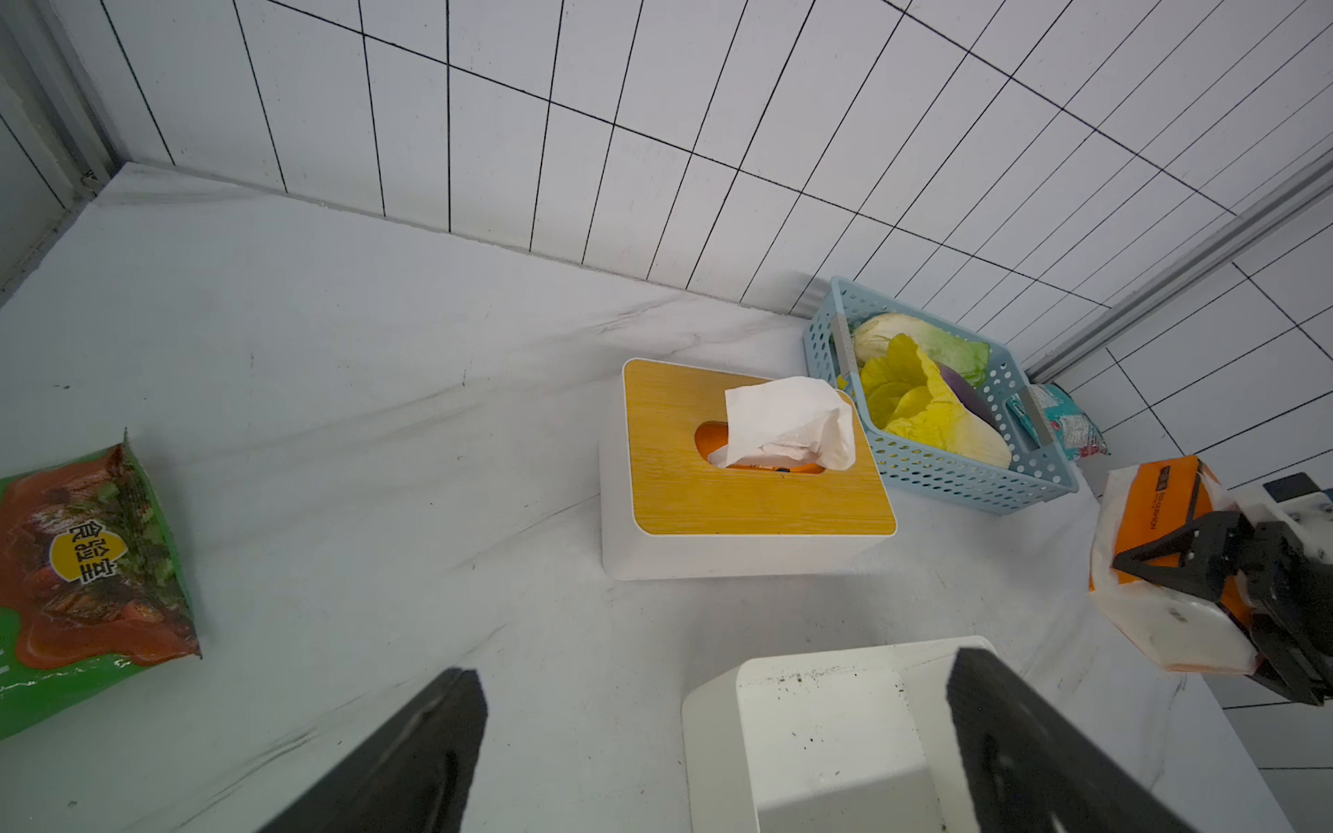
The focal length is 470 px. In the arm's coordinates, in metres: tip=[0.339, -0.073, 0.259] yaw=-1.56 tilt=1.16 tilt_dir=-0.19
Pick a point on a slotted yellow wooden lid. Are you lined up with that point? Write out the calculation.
Slotted yellow wooden lid: pixel (691, 498)
Spot straight below the gripper: (523, 759)
Gap right in the image ≈ 0.066 m
Gap up in the image ≈ 0.125 m
Image right, in the arm's axes = (cos(yaw), sin(yaw)) = (cos(-1.56), sin(-1.56)) = (0.011, -1.000)
Image up, in the arm's axes = (-sin(yaw), cos(yaw)) = (1.000, 0.011)
Move = gap right × image right + gap up × image up = 0.066 × (0.011, -1.000) + 0.125 × (1.000, 0.011) = (0.126, -0.065) m
New position = tip + move = (0.339, -0.073) + (0.126, -0.065) = (0.465, -0.138) m
Length of the move = √(0.126² + (-0.065)²) = 0.142 m
Lined up (within 0.02 m)? 0.142 ≥ 0.02, so no
